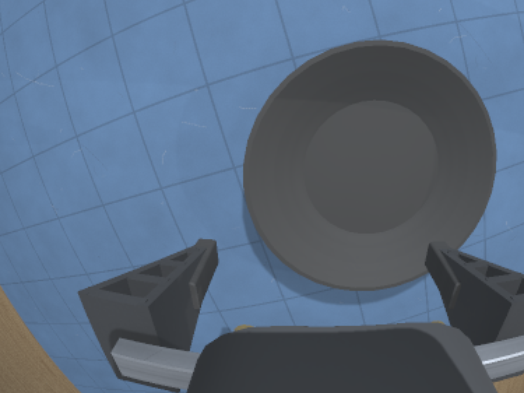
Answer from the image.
The end effector points straight at the plate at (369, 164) after shifting 3.4 cm right and 0.3 cm up.
In the tool frame, the up-or-down offset from the tool line to point (122, 45) is 8.3 cm up.
The fingertips would draw level with the plate after a forward move of 9.8 cm.
The straight-line distance between the gripper tips and point (299, 182) is 9.6 cm.
The TCP must translate sideways to align with point (140, 183), by 12.0 cm left.
Point (140, 183) has a depth from the camera of 20.5 cm.
I need to move sideways to line up with point (122, 45), and the move is 12.6 cm left.
